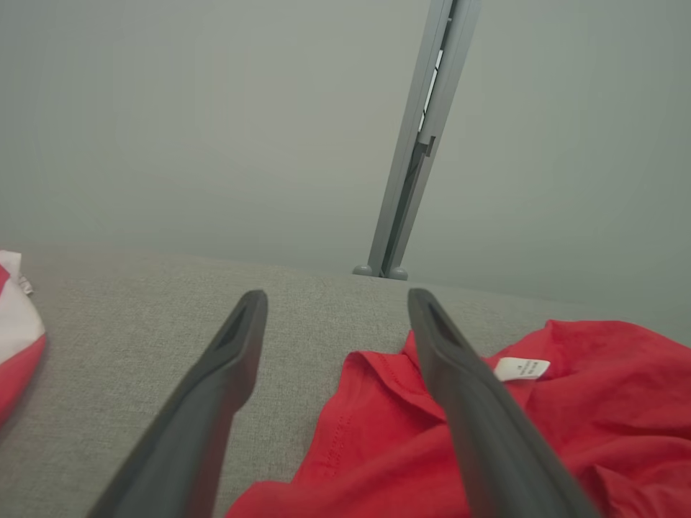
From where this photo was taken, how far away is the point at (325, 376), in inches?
9.7 in.

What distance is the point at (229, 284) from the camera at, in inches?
13.4 in.

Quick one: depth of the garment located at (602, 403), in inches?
9.1 in.

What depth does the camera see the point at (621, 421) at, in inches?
9.0 in.

